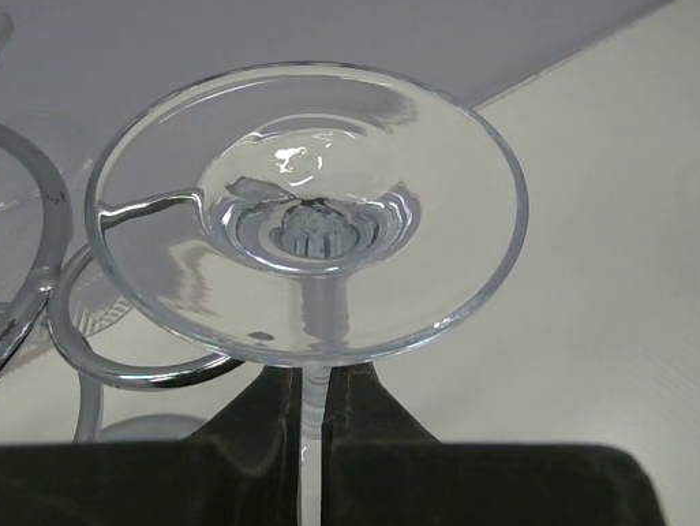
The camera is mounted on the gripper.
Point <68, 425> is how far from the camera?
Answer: Somewhere near 33.5 cm.
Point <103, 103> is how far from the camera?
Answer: Somewhere near 31.7 cm.
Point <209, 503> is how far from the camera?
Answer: Somewhere near 3.7 cm.
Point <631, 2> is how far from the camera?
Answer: Somewhere near 58.8 cm.
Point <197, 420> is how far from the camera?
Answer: Somewhere near 32.9 cm.
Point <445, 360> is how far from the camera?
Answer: Somewhere near 34.3 cm.
